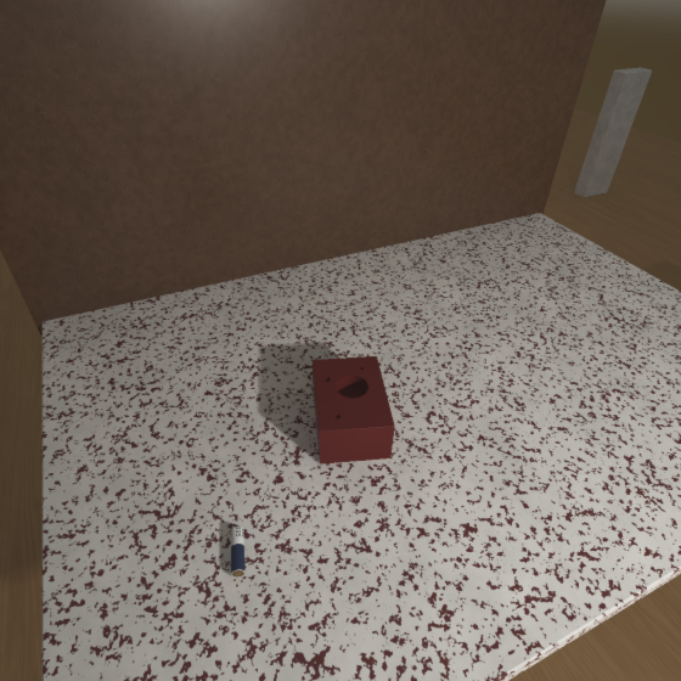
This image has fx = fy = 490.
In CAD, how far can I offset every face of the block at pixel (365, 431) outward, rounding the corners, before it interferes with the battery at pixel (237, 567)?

12.6 centimeters.

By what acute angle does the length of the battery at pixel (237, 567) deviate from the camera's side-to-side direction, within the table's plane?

80 degrees.

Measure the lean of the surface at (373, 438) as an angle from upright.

0 degrees.

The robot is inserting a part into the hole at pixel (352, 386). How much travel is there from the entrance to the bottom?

2.3 centimeters.

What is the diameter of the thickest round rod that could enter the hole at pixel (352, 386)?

4.3 centimeters.

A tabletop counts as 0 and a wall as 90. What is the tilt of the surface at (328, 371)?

1 degree.

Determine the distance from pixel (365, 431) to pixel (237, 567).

20.7 centimeters.

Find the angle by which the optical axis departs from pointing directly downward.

51 degrees.

